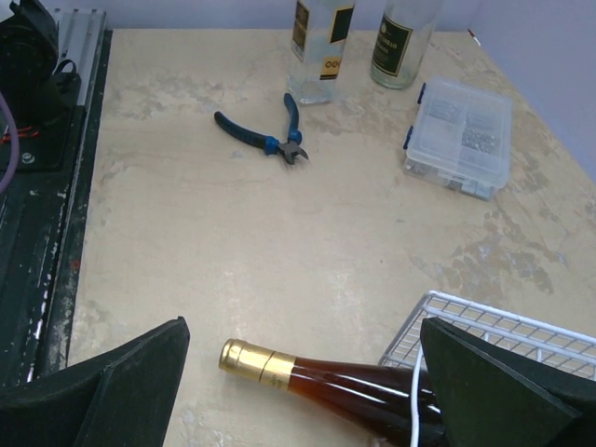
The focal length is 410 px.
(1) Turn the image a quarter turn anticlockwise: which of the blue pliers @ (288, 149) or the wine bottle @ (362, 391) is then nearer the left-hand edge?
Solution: The blue pliers
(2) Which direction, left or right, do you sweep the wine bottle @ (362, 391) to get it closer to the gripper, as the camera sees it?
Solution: Left
